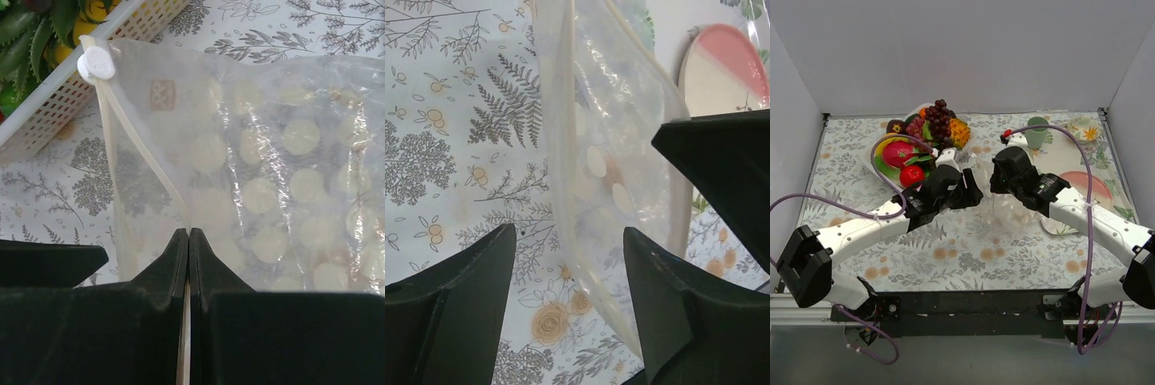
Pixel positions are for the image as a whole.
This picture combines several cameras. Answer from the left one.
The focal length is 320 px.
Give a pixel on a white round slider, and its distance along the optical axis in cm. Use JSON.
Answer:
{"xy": [97, 63], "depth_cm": 14.6}

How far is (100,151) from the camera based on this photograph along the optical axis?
36.2cm

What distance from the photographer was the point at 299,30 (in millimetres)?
316

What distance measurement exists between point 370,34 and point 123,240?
0.326 m

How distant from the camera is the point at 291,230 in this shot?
0.978ft

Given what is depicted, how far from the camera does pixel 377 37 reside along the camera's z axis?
298 millimetres

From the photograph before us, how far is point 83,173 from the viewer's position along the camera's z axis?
365 millimetres

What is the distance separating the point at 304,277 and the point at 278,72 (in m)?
0.202

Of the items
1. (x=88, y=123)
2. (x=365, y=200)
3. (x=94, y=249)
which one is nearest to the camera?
(x=94, y=249)

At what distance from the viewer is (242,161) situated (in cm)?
31.1

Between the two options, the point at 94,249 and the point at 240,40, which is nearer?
the point at 94,249

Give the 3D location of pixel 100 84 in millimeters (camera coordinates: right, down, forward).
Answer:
(-43, -50, 147)

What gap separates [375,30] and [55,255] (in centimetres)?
34.0

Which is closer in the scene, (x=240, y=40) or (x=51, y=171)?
(x=240, y=40)

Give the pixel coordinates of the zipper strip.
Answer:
[137,144]

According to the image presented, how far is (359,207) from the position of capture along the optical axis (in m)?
0.291

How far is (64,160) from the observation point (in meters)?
0.372

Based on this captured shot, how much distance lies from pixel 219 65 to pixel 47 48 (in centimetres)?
16.5

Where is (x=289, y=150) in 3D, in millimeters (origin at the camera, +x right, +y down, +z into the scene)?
(94, -41, 305)
